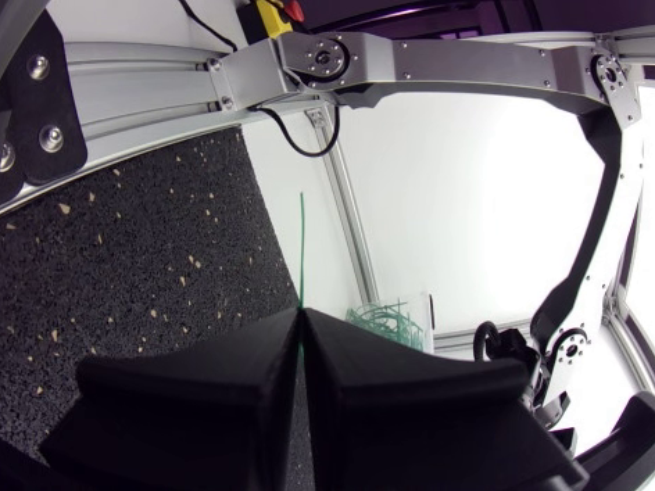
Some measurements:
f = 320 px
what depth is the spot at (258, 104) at The camera is 11.4 in from the spot at (258, 104).
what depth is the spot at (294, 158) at The camera is 20.3 in from the spot at (294, 158).
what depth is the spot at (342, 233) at The camera is 28.7 in from the spot at (342, 233).
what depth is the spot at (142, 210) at The camera is 7.4 in from the spot at (142, 210).
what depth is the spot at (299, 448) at The camera is 13.6 in from the spot at (299, 448).
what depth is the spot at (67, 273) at The camera is 5.0 in from the spot at (67, 273).
